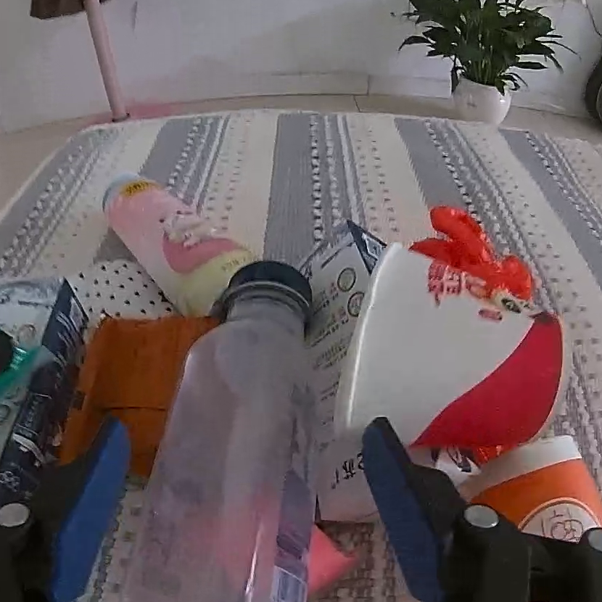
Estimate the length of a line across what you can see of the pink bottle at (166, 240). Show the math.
Real size ≈ 4.6 cm
Endpoints: (143, 268), (193, 209)
Size in the image = √((193 - 143)² + (268 - 209)²) = 77 px
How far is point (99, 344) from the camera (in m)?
0.22
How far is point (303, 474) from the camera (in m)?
0.13
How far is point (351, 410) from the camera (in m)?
0.13
